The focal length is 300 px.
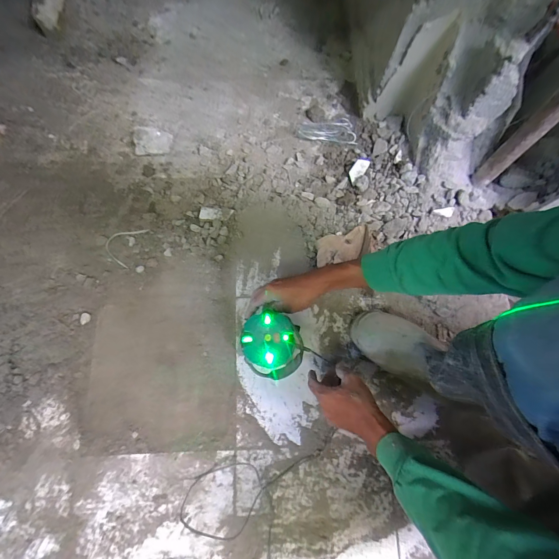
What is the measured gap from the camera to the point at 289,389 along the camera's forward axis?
0.621m

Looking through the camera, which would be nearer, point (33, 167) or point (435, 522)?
point (435, 522)

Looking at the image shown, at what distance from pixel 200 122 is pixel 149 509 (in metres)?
0.891

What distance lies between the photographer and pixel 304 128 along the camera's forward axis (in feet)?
2.578

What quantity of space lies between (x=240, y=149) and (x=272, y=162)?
0.292 ft

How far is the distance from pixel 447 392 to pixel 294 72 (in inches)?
35.99

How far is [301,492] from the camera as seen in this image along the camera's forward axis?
577 mm

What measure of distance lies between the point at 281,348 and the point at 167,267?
366 mm

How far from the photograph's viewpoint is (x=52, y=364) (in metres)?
0.627

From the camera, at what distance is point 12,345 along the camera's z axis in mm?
638

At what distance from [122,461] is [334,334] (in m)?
0.487

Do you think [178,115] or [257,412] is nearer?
[257,412]

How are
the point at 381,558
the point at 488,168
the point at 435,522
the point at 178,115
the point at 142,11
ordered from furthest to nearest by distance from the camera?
the point at 142,11, the point at 178,115, the point at 488,168, the point at 381,558, the point at 435,522

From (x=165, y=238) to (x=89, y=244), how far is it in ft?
0.589

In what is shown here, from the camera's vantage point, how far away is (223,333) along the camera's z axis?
2.115ft

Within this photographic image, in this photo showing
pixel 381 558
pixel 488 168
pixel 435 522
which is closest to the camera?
pixel 435 522

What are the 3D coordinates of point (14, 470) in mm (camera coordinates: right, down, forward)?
(-508, 366, 577)

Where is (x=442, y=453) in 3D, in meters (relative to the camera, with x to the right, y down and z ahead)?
(0.333, 0.355, 0.616)

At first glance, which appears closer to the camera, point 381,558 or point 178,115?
point 381,558

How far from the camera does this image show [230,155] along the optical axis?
768 mm

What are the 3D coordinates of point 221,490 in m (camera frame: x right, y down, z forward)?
(-0.109, 0.400, 0.573)

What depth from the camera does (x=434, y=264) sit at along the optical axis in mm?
432

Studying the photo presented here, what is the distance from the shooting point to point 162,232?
71.1 centimetres
